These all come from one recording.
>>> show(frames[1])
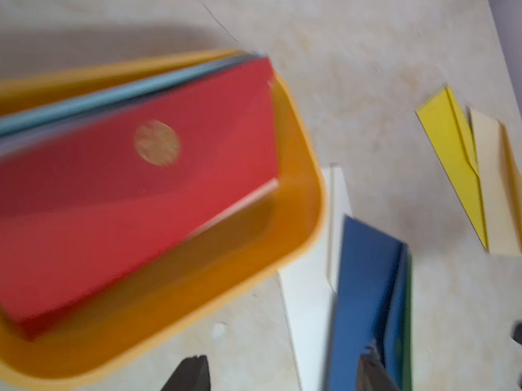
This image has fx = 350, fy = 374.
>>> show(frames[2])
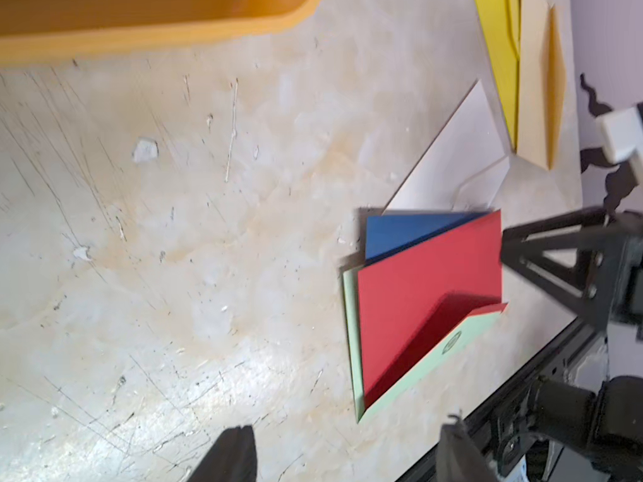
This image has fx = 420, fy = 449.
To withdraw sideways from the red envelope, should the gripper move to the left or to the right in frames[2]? Left.
